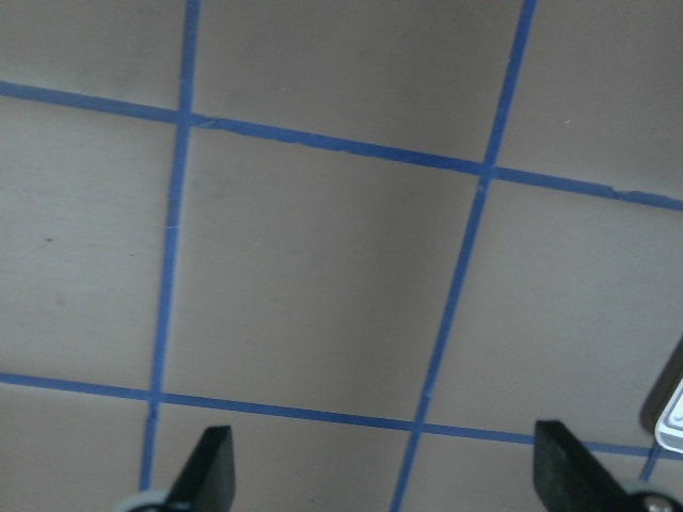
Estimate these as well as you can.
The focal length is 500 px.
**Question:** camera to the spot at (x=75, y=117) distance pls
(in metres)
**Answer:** Approximately 0.366 metres.

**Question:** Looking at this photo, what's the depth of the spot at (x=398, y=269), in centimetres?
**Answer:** Depth: 41.4 centimetres.

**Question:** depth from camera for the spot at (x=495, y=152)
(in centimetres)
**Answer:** Roughly 39.1 centimetres from the viewpoint.

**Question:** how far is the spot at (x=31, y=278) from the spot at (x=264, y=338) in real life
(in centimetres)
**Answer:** approx 19.3 centimetres

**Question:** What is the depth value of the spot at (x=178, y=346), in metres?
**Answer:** The depth is 0.424 metres.

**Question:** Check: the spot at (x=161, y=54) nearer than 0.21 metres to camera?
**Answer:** no

